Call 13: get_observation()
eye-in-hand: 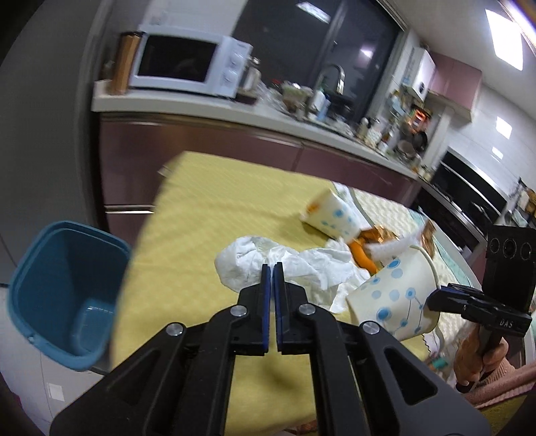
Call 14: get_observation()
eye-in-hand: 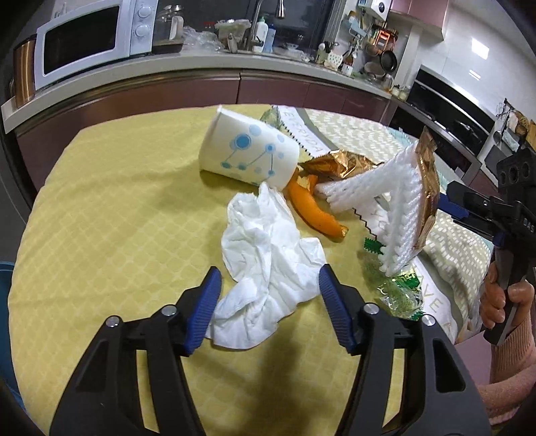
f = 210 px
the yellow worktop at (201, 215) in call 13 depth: 265 mm.
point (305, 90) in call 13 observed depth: 1073 mm.
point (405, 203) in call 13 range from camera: 1715 mm.
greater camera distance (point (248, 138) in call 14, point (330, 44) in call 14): Point (330, 44) in call 14.
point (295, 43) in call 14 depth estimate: 1147 mm.
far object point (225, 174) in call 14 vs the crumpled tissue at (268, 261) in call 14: Point (225, 174) in call 14.
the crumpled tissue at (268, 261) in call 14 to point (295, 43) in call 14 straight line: 1695 mm.
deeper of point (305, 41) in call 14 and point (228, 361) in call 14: Point (305, 41) in call 14.
